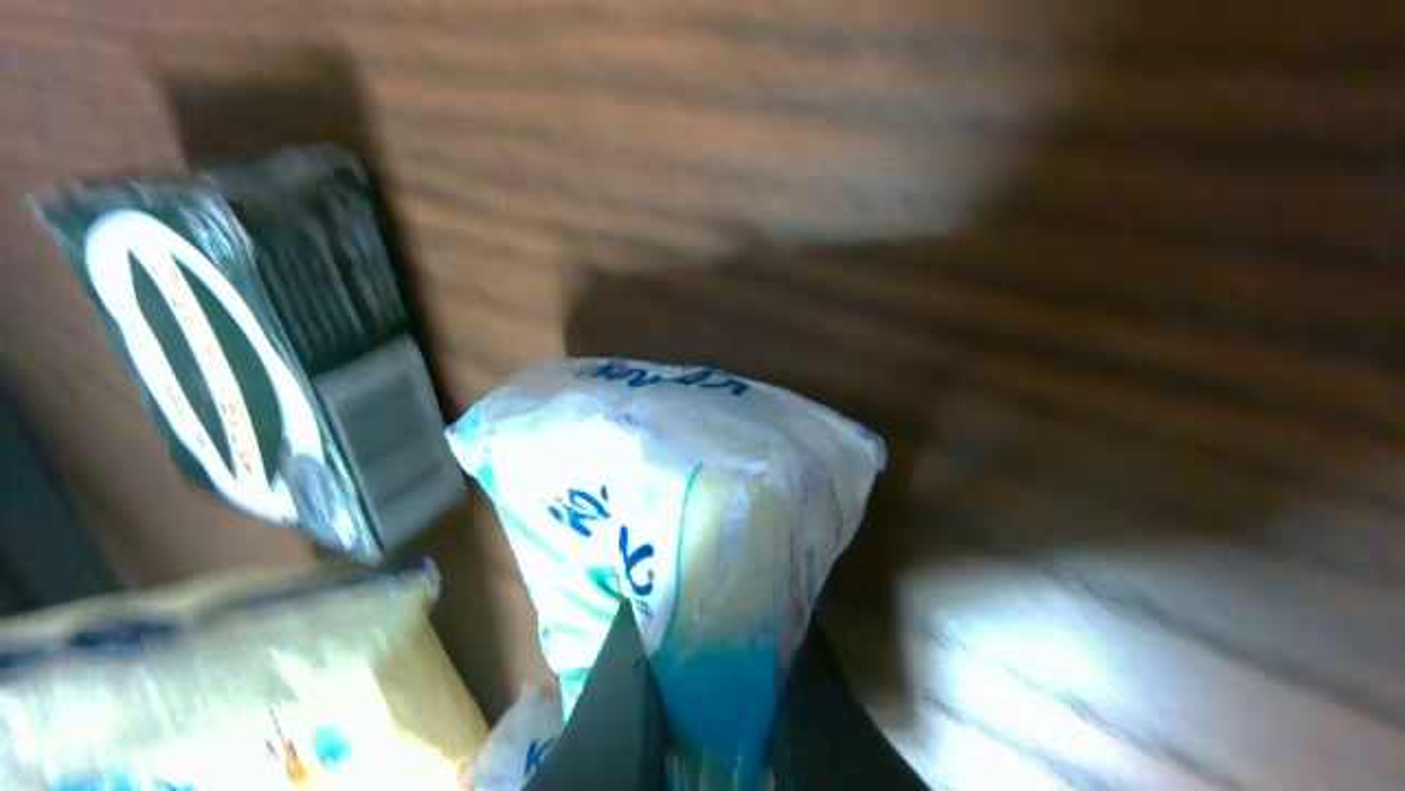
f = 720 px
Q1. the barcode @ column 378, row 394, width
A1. 1.6 cm, roughly.

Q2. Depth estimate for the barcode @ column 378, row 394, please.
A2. Roughly 11.6 cm.

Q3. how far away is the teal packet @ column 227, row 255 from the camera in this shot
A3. Looks like 10.2 cm.

